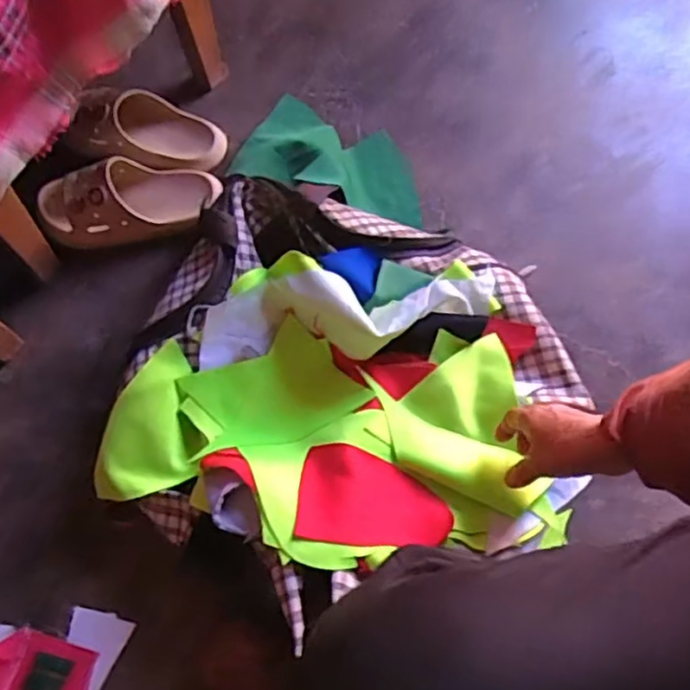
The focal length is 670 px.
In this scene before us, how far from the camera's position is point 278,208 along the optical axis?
2.558 feet

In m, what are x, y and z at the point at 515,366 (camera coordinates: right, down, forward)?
(0.183, 0.023, 0.717)

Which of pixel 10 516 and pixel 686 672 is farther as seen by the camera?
pixel 10 516

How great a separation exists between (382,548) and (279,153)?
50.6 centimetres

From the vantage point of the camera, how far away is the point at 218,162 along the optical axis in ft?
2.778

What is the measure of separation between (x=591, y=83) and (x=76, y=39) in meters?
0.679

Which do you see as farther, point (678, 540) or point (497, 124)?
point (497, 124)

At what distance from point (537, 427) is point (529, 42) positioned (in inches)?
25.10

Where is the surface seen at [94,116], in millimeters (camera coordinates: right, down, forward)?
(-312, -285, 833)

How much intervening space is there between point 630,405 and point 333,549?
0.273 m

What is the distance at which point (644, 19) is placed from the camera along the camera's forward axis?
3.096 ft

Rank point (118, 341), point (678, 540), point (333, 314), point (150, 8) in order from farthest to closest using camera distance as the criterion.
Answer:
1. point (118, 341)
2. point (333, 314)
3. point (150, 8)
4. point (678, 540)

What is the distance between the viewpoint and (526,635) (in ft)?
0.847

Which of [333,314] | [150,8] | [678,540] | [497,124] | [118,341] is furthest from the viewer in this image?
[497,124]

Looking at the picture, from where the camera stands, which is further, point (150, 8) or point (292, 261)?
point (292, 261)

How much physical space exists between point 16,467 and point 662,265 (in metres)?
0.779

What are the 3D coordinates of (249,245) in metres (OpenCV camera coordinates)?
(-0.107, -0.111, 0.750)

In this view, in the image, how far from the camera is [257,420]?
2.240 ft

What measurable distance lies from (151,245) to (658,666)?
706 millimetres

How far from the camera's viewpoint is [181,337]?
704 mm

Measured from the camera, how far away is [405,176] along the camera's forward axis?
2.774 feet

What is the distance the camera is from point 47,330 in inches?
30.61

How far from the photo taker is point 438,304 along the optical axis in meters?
0.706
